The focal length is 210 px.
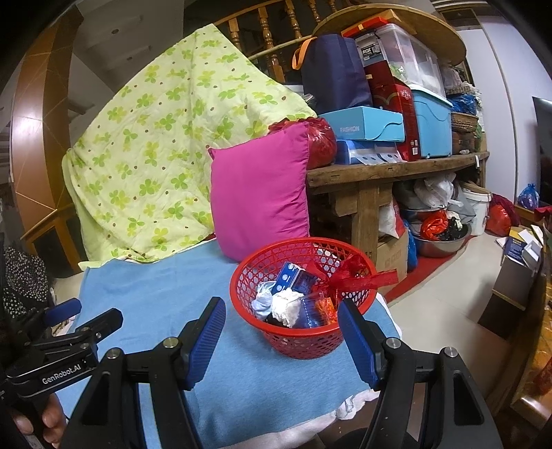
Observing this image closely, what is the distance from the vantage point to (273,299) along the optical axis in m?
0.368

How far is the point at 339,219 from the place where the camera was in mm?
721

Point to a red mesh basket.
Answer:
(304, 342)

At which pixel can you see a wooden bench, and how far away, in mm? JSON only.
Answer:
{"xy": [386, 173], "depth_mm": 592}

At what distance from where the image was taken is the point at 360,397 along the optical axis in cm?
30.4

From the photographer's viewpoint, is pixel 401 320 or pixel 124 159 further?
pixel 124 159

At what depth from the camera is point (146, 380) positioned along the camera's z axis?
63 mm

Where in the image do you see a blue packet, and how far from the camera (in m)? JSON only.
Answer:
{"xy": [292, 278], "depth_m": 0.404}

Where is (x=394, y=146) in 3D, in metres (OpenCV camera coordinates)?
(0.430, -0.365, 0.651)

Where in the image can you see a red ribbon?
[355,276]

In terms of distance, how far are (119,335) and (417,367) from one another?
0.658m

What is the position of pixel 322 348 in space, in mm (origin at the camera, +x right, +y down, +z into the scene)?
(71, 170, 312)

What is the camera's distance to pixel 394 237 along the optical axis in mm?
847

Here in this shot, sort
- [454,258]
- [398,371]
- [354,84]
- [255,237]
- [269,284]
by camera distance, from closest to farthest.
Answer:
[398,371]
[269,284]
[255,237]
[354,84]
[454,258]

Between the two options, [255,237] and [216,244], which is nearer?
[255,237]

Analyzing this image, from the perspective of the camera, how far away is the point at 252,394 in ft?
0.940

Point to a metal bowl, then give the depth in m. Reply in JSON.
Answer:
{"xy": [440, 245], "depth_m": 1.011}

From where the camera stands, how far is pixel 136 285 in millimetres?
666

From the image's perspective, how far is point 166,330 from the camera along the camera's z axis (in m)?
0.432

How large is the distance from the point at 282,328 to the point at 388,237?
76.6 cm

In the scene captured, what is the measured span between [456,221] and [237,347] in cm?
135.4

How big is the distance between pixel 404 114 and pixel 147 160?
1.267 m

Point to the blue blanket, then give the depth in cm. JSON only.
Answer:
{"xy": [166, 294], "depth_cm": 58.5}
